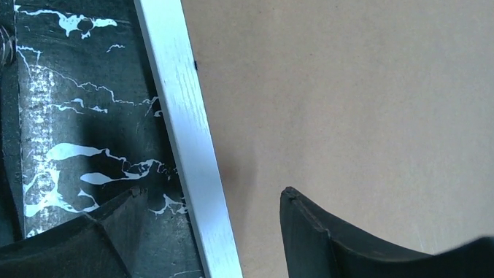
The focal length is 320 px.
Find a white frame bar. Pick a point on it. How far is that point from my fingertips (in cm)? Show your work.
Where the fingertips would meet: pixel (211, 192), depth ≈ 14.9 cm
White frame bar: pixel (181, 107), depth ≈ 15.1 cm
Ahead = object depth - fingertip depth = 15.1 - 14.9 = 0.2 cm
Right of the fingertips ≈ -1.5 cm
Down from the fingertips ≈ -4.0 cm
Distance = √(ahead² + right² + down²) = √(0.2² + (-1.5)² + (-4.0)²) = 4.3 cm
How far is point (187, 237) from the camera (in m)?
0.193
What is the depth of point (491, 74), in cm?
22.3
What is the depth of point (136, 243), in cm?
13.2
